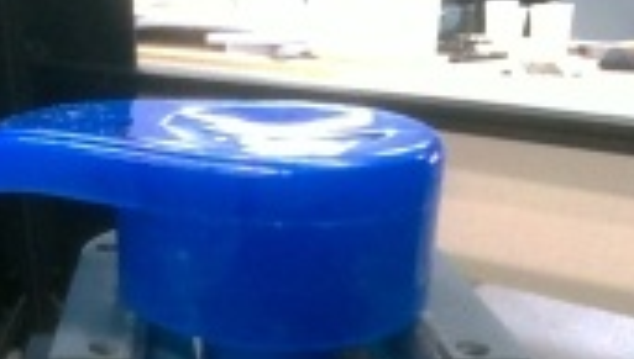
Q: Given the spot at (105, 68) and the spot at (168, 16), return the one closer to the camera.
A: spot at (105, 68)
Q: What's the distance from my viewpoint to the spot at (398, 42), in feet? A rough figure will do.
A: 6
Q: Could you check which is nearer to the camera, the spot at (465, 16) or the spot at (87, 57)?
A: spot at (87, 57)
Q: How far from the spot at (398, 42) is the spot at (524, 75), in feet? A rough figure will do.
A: 1
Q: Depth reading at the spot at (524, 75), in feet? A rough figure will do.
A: 5
